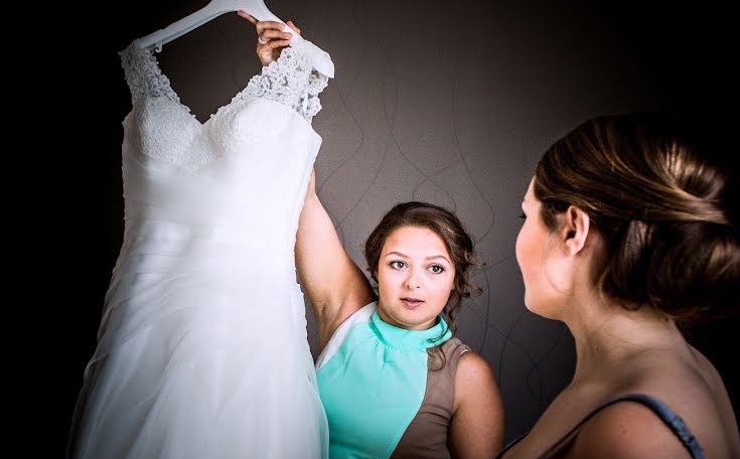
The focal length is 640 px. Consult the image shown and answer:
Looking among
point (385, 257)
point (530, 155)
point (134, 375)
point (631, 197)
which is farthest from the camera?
point (530, 155)

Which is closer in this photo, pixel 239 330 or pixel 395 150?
pixel 239 330

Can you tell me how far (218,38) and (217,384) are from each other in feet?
3.17

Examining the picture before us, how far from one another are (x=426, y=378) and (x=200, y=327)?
1.52 feet

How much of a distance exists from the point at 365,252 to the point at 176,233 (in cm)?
43

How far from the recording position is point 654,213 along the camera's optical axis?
715mm

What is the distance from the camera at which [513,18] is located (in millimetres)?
1579

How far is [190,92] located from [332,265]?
24.4 inches

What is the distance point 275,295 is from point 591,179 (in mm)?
643

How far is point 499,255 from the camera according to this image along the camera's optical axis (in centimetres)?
161

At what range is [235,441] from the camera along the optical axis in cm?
105

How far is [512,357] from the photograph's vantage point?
1.61m

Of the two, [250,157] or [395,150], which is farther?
[395,150]

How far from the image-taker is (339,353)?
4.43 ft

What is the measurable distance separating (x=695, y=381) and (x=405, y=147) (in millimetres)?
1031

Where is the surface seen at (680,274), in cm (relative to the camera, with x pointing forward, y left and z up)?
(71, -35, -5)

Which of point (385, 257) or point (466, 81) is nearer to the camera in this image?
point (385, 257)

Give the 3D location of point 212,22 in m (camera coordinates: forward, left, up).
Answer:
(1.67, 0.41, 0.54)

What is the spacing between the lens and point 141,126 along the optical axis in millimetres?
1242

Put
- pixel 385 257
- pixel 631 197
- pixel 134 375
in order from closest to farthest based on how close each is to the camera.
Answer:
pixel 631 197 → pixel 134 375 → pixel 385 257

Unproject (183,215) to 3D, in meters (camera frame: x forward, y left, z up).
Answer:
(1.22, 0.35, 0.03)

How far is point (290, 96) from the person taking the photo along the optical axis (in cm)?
122

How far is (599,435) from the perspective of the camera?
2.04 ft
